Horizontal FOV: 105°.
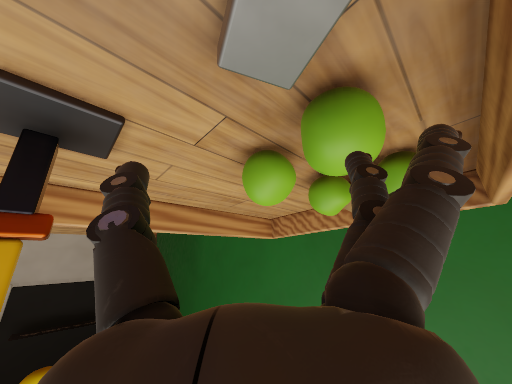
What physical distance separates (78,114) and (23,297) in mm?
3902

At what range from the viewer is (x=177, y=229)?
2.624 ft

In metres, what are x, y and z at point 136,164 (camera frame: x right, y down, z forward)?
(-0.077, -0.018, 0.127)

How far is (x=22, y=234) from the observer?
29.9cm

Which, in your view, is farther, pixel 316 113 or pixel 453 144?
pixel 316 113

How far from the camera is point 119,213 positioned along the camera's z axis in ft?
0.29

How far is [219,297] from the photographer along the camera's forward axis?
194.4cm

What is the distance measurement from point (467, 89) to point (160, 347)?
1.640 feet

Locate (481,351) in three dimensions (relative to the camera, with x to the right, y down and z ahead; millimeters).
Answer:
(860, 608, 753)

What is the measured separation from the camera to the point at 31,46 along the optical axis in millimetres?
228

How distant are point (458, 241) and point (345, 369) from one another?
1210 mm

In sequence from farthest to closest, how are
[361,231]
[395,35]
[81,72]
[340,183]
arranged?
[340,183]
[81,72]
[395,35]
[361,231]

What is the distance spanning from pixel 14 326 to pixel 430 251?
427.2 cm

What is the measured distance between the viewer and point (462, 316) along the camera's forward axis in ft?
2.64

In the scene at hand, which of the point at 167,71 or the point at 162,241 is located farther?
the point at 162,241

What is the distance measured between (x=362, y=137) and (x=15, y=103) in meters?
0.49

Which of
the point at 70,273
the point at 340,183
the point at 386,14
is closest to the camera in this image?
the point at 386,14

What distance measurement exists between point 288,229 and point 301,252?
381 millimetres

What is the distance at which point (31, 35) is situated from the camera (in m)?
0.22

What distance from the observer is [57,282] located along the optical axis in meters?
2.86

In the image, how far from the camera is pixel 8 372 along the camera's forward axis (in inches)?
93.19

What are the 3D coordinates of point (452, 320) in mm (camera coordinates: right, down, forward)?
(817, 534, 821)

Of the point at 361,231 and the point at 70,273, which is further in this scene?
the point at 70,273
